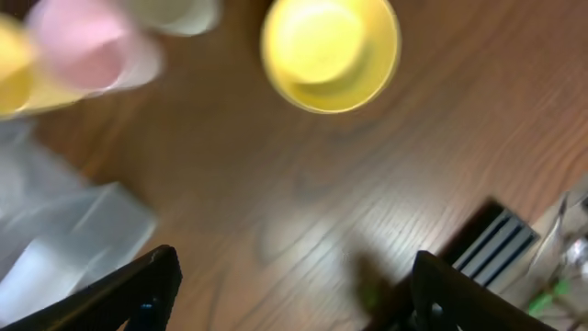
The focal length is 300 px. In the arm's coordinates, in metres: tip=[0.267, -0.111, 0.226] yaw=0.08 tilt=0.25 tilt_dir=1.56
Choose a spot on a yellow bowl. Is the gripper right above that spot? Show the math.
Yellow bowl: at (331, 50)
Going straight down, the gripper lands at: (287, 158)
Error right in the picture ≈ 0.044 m
Error up in the picture ≈ 0.113 m
Picture right, in the arm's axes = (cos(yaw), sin(yaw)) = (cos(0.08), sin(0.08)) = (0.997, 0.080)
Picture up, in the arm's axes = (-sin(yaw), cos(yaw)) = (-0.080, 0.997)
Move = error right · picture right + error up · picture up = 0.044 · (0.997, 0.080) + 0.113 · (-0.080, 0.997) = (0.035, 0.116) m
Goal = tip + move = (0.267, -0.111) + (0.035, 0.116) = (0.302, 0.005) m
Length of the move = √(0.035² + 0.116²) = 0.121 m
Lined up (within 0.02 m)? 0.121 ≥ 0.02, so no
